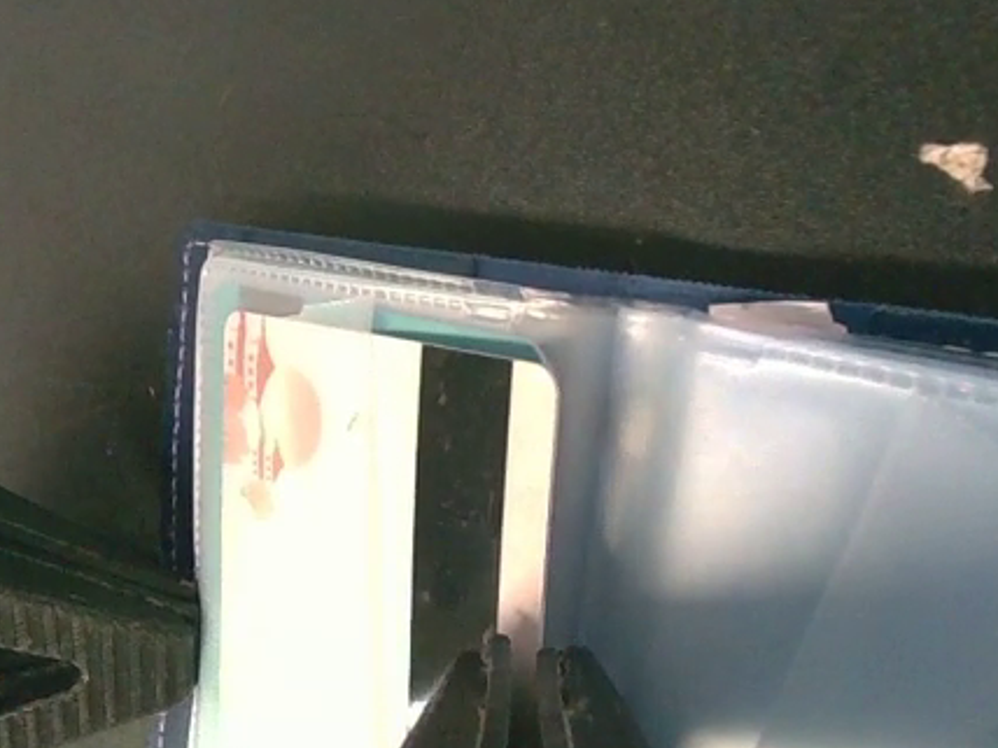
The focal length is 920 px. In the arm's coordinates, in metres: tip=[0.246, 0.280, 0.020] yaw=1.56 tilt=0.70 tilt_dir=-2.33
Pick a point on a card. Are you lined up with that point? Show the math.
Card: at (376, 469)
Spot straight below the gripper: (534, 693)
Offset right in the image ≈ -0.022 m
Offset up in the image ≈ 0.023 m
Image right, in the arm's axes = (cos(yaw), sin(yaw)) = (cos(1.56), sin(1.56)) = (0.011, 1.000)
Image up, in the arm's axes = (-sin(yaw), cos(yaw)) = (-1.000, 0.011)
Move = offset right · image right + offset up · image up = -0.022 · (0.011, 1.000) + 0.023 · (-1.000, 0.011) = (-0.023, -0.022) m
Goal = tip + move = (0.246, 0.280) + (-0.023, -0.022) = (0.223, 0.258) m
Length of the move = √((-0.023)² + (-0.022)²) = 0.032 m
Lined up (within 0.02 m)? 0.032 ≥ 0.02, so no
